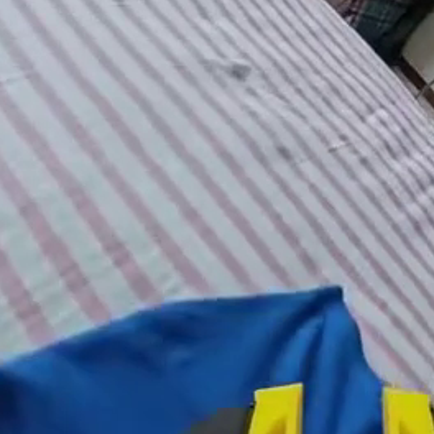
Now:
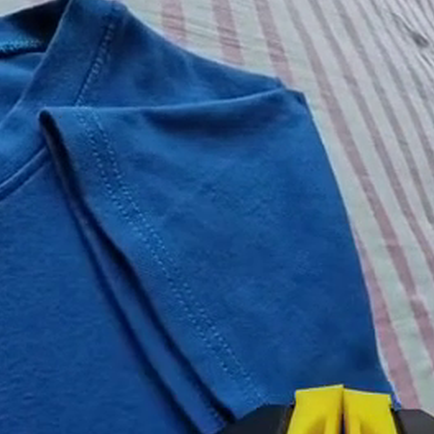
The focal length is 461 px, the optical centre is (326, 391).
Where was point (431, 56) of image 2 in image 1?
[257, 84]
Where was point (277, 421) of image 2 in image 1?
moved
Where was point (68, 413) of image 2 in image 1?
out of view
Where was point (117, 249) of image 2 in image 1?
out of view
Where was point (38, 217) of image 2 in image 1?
out of view
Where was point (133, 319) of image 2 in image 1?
out of view
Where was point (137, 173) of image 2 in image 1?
out of view
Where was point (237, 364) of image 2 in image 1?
out of view
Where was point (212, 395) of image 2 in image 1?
out of view
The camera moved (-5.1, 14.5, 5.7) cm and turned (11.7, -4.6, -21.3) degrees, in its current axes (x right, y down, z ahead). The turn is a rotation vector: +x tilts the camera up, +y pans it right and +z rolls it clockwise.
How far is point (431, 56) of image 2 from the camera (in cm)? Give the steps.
Match in image 1: (257, 84)
Lens distortion: too large to triangulate
Estimated depth ≈ 44.3 cm
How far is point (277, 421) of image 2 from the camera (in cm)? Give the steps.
Match in image 1: it moved, so can't triangulate
Estimated depth ≈ 10.9 cm
